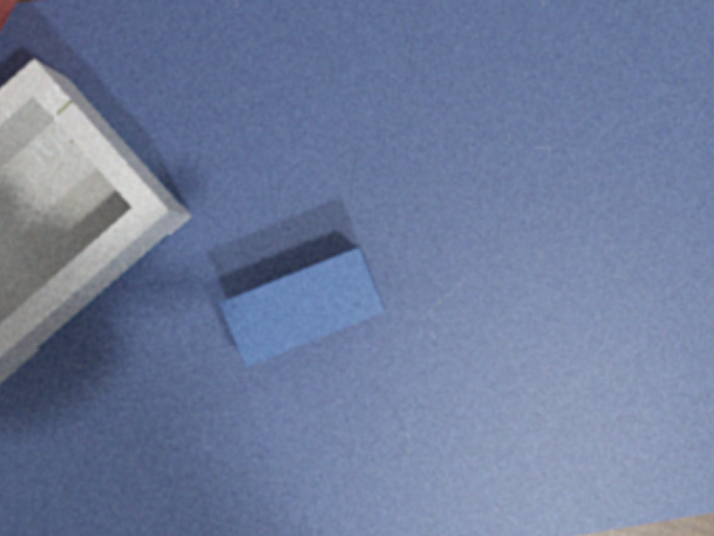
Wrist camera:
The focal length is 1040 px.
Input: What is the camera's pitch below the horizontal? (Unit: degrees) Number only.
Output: 89
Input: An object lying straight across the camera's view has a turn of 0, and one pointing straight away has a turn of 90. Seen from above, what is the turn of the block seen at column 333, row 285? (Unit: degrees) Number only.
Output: 22
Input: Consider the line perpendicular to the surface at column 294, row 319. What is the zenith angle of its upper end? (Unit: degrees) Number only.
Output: 0
